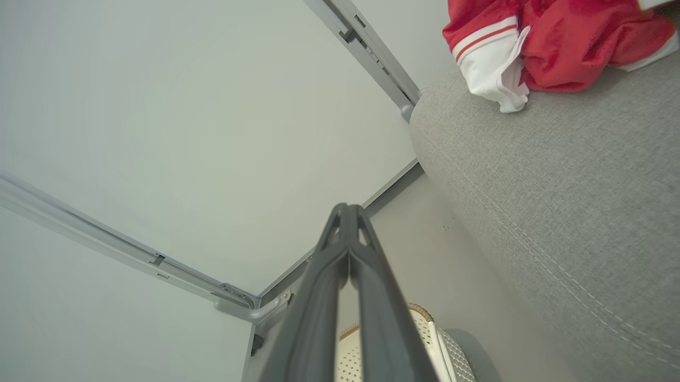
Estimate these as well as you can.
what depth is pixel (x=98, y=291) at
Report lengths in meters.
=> 0.704 m
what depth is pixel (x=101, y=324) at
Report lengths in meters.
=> 0.663 m
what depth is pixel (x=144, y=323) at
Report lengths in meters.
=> 0.739 m
